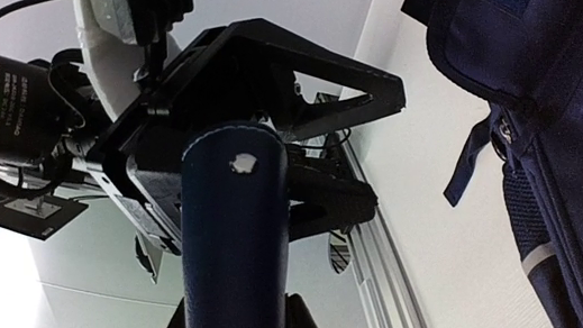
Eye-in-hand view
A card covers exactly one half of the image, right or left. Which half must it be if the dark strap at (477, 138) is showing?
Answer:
left
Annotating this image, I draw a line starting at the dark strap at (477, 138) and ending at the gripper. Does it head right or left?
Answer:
left
